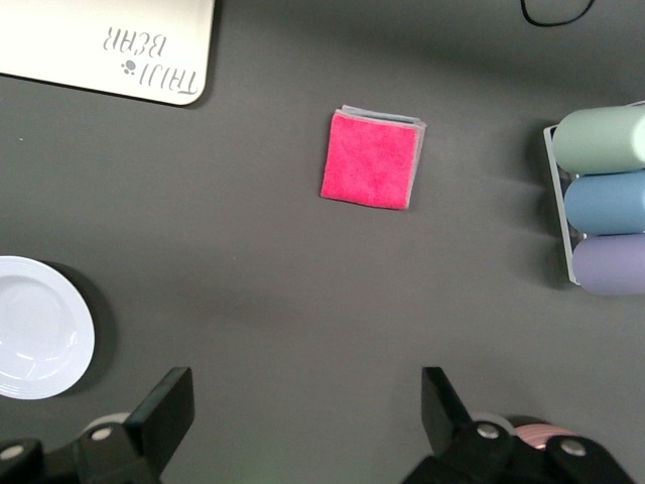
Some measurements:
What distance is there between pixel (466, 359) and pixel (165, 417)? Answer in millimeters. Just the number.
Answer: 530
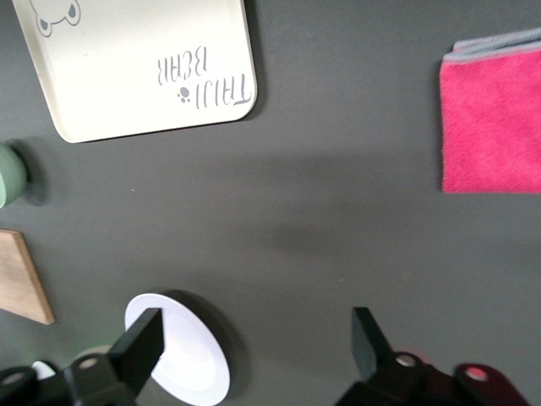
What distance is there between pixel (305, 280) and pixel (230, 149)? Answer in millimeters. Just the number.
Answer: 186
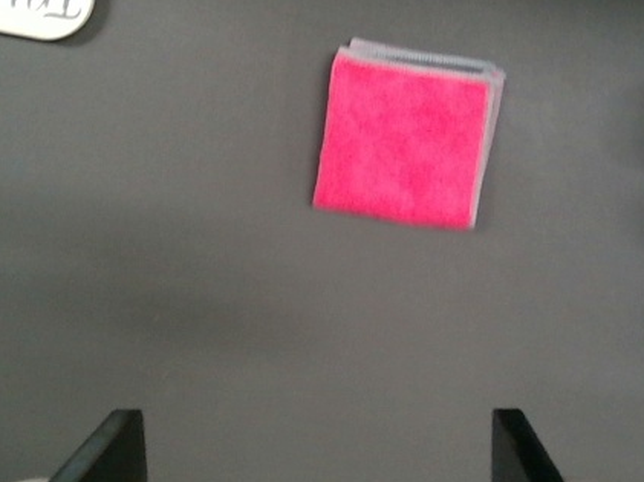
What distance is there between pixel (546, 256) and pixel (343, 406)? Answer in millimeters. Just the number.
Answer: 199
